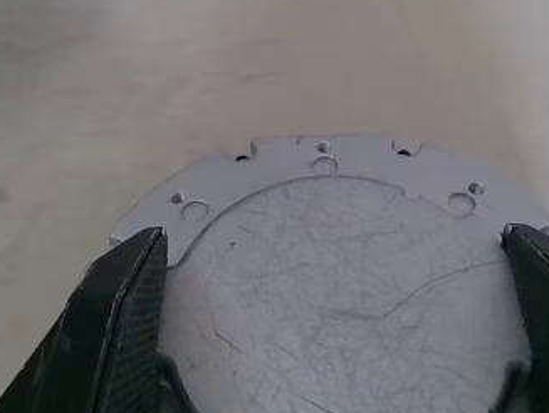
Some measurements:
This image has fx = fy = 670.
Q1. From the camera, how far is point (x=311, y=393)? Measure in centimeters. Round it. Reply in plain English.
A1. Maybe 9cm.

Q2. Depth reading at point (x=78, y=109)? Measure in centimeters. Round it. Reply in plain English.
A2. About 17cm.

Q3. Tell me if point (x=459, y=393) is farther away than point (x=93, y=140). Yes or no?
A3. No

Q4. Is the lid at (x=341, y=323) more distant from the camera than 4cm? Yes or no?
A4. Yes

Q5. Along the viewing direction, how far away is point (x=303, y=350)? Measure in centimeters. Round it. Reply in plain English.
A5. It's 10cm away.

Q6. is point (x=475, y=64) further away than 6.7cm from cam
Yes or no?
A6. Yes

